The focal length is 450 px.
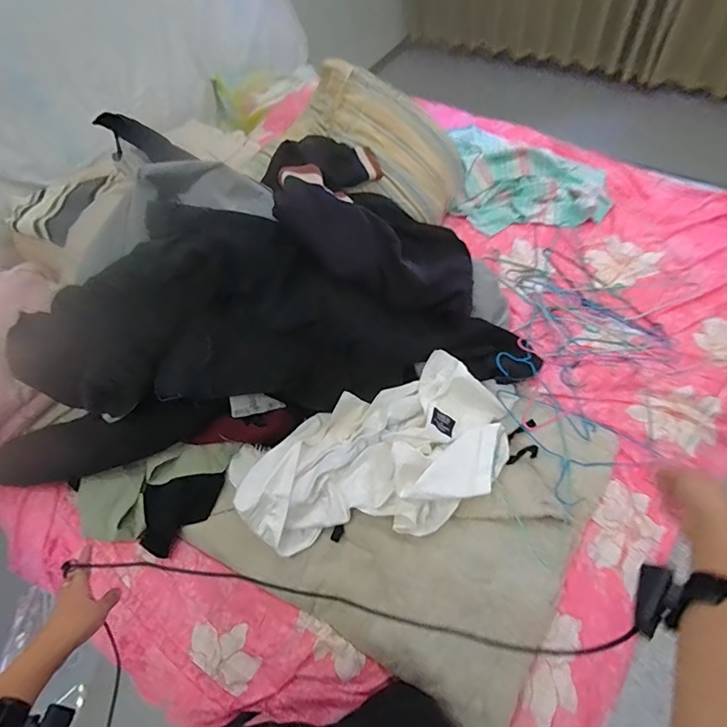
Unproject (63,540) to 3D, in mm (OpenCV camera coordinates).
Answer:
(-732, 433, 1095)

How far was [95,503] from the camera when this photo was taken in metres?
1.057

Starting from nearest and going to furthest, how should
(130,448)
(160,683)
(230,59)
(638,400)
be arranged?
(160,683)
(638,400)
(130,448)
(230,59)

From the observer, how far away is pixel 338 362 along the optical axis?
1040mm

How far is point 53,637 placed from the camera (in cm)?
52.0

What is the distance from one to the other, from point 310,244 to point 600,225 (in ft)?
2.946

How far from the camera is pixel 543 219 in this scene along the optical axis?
1.368m

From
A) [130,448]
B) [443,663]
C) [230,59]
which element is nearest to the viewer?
[443,663]

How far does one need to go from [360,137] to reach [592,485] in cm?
102.5

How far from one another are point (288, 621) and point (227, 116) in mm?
1814

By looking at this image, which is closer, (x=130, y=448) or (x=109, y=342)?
(x=109, y=342)

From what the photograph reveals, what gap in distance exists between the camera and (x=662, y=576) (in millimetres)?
451

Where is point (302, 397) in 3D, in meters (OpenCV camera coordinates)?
(-0.140, 0.078, 1.029)

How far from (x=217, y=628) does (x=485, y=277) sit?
98.2 centimetres

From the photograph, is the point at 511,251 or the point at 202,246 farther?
the point at 511,251

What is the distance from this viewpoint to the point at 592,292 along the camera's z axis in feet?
4.075

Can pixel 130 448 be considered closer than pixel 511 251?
Yes

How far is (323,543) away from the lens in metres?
0.957

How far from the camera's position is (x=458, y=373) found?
3.340 ft

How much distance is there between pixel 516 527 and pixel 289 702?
1.838 feet

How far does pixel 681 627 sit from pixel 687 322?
3.259ft

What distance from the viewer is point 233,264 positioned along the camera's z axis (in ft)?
3.026

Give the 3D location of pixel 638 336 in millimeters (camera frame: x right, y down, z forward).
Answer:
(702, -69, 1144)
